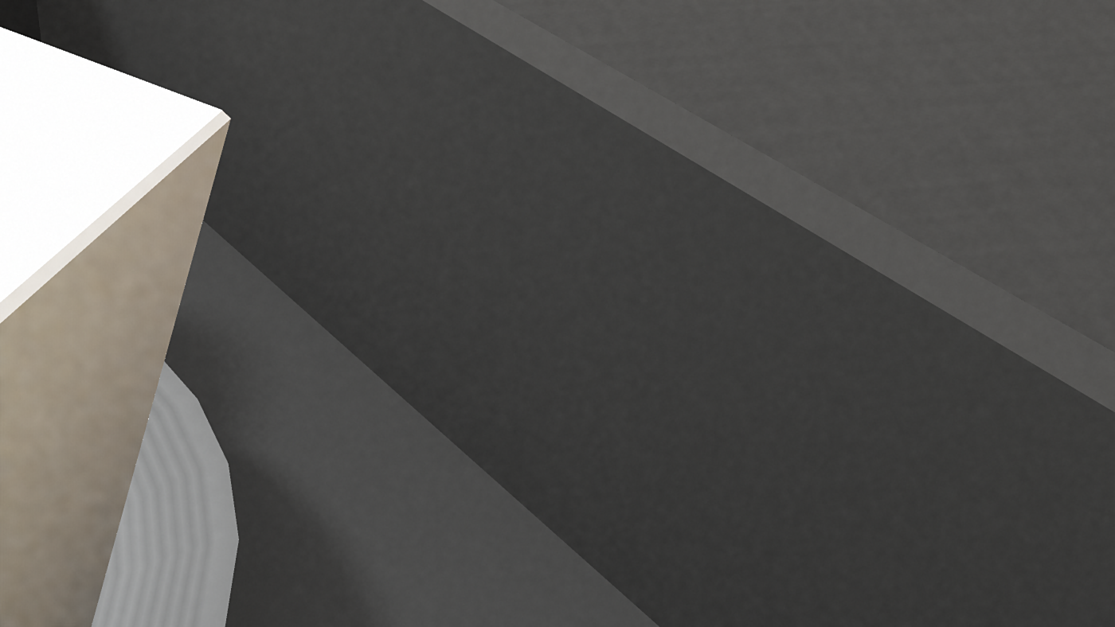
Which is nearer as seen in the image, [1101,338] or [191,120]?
[191,120]

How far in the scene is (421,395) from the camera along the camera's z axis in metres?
0.314

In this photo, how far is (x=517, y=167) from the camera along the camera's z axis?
0.269 metres

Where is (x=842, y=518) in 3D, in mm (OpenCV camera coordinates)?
(33, 24, 228)

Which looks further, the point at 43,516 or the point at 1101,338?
the point at 1101,338

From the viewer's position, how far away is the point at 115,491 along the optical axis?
0.192m

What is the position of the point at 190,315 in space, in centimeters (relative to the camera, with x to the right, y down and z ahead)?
(-6.5, 0.0, 34.2)

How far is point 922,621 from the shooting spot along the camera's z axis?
0.220m

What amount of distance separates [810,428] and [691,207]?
0.031 meters

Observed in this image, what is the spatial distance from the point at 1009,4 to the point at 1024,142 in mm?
84

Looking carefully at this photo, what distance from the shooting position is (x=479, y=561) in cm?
28.2

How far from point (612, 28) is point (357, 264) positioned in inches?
6.69

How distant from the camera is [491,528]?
289 millimetres

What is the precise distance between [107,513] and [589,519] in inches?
3.94

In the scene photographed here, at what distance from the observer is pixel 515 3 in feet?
1.593

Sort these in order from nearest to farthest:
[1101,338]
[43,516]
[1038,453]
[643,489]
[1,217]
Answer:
[1,217]
[43,516]
[1038,453]
[643,489]
[1101,338]

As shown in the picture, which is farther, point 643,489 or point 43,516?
point 643,489

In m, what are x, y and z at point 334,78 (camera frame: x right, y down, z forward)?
(-0.036, -0.037, 0.309)

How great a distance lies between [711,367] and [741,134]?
0.185 meters

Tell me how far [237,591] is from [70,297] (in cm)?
13.2

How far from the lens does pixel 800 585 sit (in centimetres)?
23.9

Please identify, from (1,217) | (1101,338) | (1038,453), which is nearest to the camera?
(1,217)

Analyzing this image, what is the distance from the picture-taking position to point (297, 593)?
0.275m
